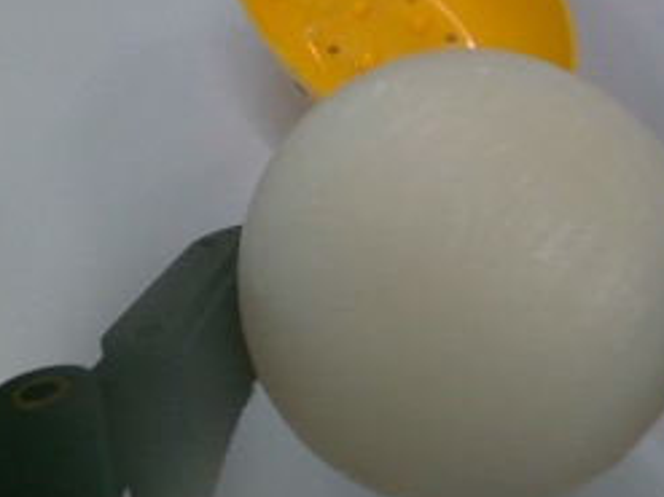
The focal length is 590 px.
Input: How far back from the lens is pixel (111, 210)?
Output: The camera is 8.7 inches from pixel (111, 210).
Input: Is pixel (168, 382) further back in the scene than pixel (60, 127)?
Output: Nope
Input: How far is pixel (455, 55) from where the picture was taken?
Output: Approximately 3.0 inches.
